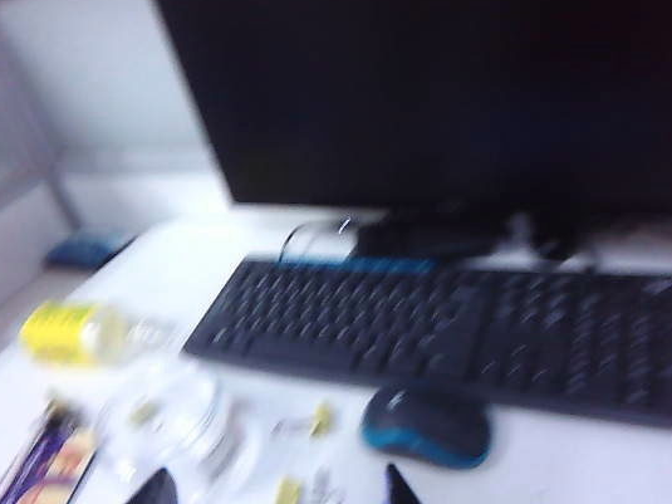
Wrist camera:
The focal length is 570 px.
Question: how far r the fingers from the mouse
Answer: The gap from the gripper tips to the mouse is around 32.7 cm.

